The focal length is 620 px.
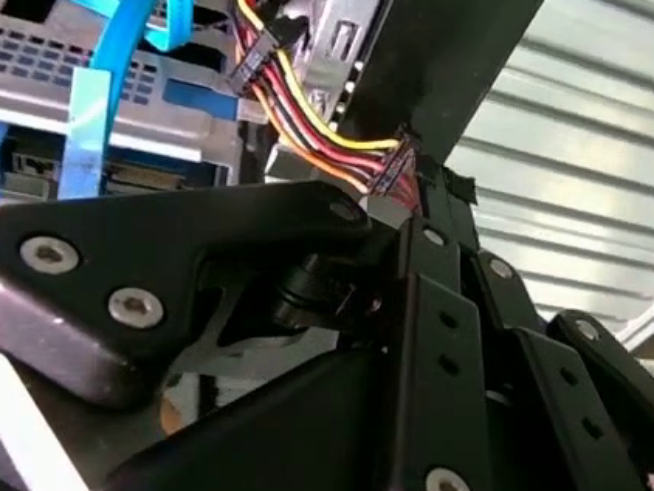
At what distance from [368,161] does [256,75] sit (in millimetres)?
37

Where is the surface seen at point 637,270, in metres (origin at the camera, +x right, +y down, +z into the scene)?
(0.277, 0.022, 0.525)

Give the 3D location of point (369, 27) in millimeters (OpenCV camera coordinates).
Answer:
(11, -56, 156)

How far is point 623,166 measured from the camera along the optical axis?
426 mm

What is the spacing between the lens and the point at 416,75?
160 millimetres

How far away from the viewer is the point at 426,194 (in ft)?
0.473

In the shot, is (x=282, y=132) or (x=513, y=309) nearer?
(x=513, y=309)

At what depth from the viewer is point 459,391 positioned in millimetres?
79

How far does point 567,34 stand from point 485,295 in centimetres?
28.7

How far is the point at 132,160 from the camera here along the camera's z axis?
0.707ft

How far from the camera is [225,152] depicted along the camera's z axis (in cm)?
22.3

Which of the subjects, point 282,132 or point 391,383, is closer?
point 391,383

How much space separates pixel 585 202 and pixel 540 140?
3.18 inches

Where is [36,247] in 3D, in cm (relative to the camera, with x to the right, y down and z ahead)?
(-3.5, 0.0, 7.7)

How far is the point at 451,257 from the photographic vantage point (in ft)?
0.389

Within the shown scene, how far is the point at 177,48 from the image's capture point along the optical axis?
251 millimetres

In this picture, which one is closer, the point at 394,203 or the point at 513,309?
the point at 513,309

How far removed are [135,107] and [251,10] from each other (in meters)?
0.078

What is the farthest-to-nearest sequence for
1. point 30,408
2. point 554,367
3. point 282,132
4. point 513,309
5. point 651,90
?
point 651,90 → point 282,132 → point 513,309 → point 554,367 → point 30,408

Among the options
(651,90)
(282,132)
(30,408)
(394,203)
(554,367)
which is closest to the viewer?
(30,408)

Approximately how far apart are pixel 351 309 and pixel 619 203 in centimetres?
41.1

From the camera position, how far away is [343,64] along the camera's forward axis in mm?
162

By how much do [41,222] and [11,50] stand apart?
171 mm
